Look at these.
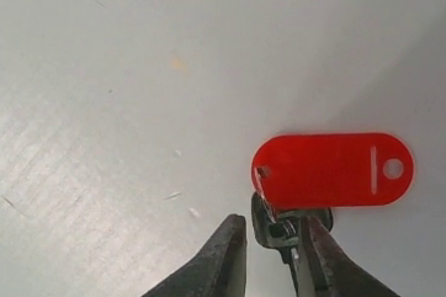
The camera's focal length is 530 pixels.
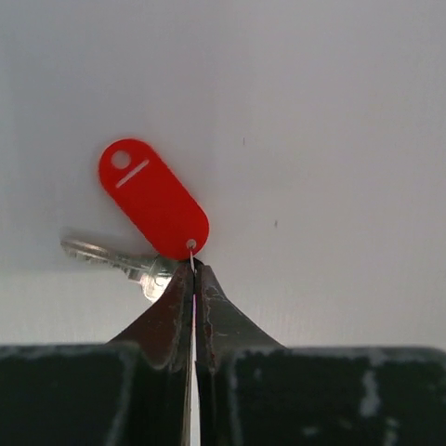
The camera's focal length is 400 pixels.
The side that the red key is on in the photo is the left.
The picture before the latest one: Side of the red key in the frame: right.
